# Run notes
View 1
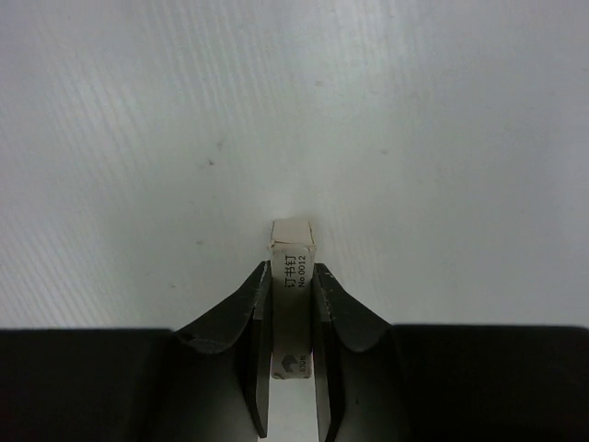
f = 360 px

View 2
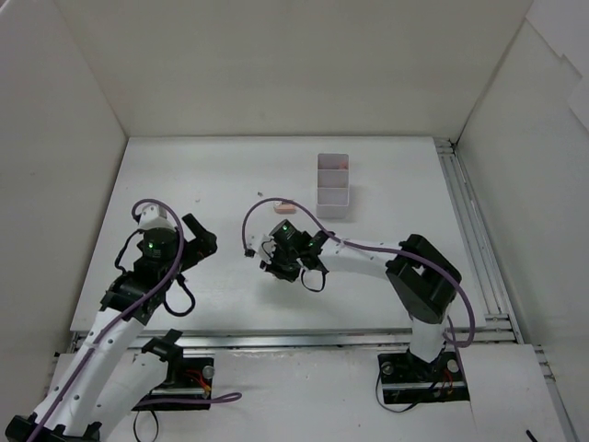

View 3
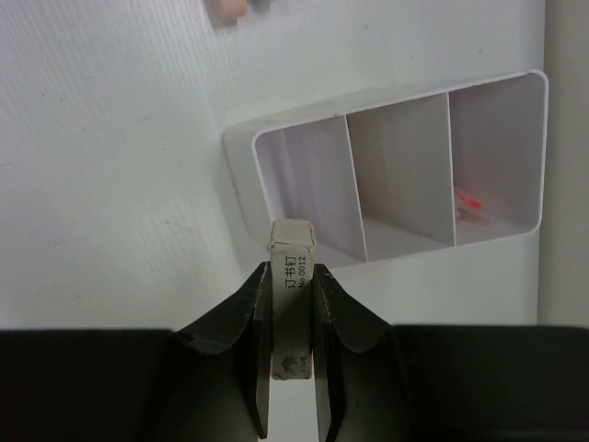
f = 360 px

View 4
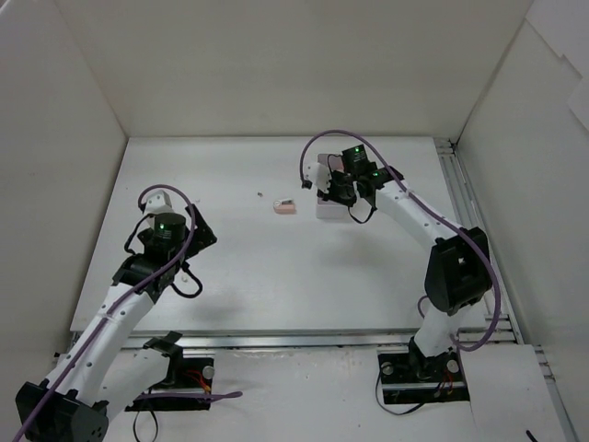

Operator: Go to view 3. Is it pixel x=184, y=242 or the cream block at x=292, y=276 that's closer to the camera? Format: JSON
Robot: {"value": "cream block at x=292, y=276"}
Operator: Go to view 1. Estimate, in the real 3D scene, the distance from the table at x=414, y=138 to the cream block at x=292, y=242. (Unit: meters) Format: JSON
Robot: {"value_m": 0.071}
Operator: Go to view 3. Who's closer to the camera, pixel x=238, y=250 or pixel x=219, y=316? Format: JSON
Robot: {"value": "pixel x=219, y=316"}
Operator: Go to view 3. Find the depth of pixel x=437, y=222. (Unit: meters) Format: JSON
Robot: {"value_m": 0.226}
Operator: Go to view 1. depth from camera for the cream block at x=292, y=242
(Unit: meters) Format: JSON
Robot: {"value_m": 0.130}
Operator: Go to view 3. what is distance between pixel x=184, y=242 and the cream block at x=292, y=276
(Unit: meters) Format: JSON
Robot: {"value_m": 0.160}
